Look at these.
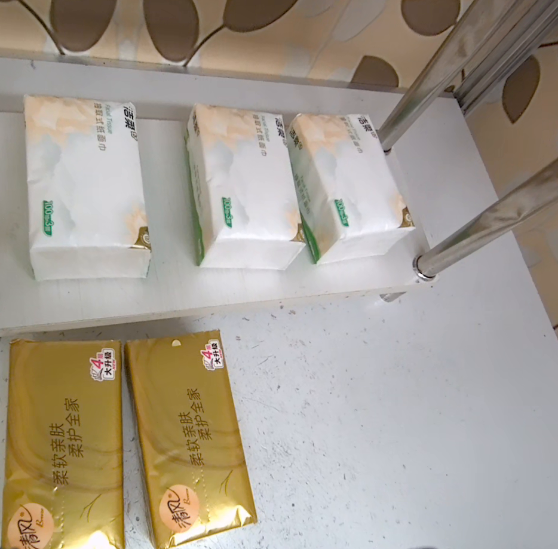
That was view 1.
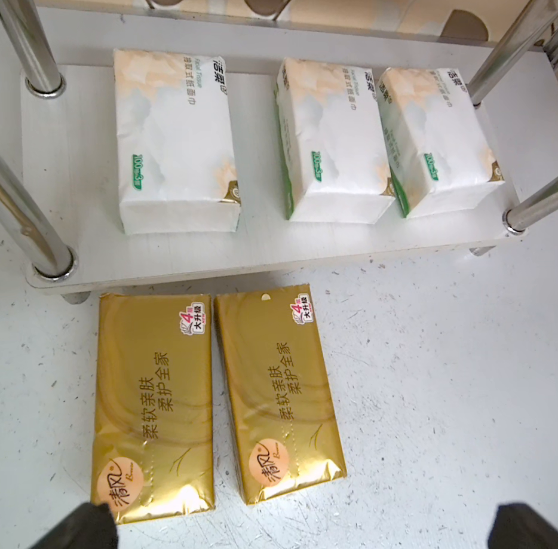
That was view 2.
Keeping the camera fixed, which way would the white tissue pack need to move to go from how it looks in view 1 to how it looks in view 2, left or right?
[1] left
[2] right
2

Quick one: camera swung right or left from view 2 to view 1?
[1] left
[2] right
2

